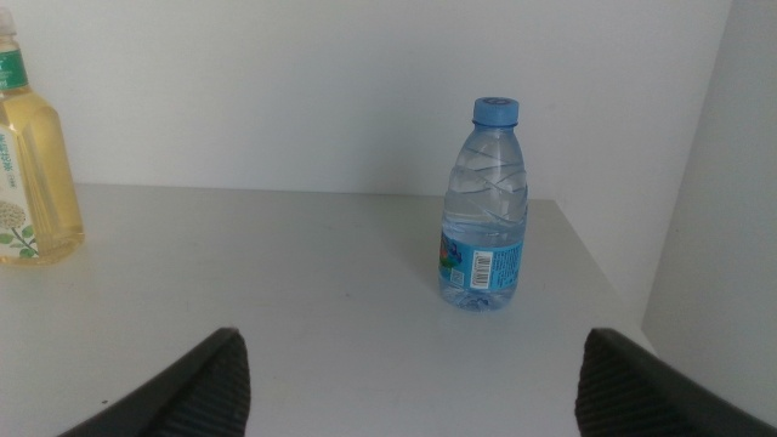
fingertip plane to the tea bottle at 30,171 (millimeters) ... 332
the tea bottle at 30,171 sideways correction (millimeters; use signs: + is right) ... -299
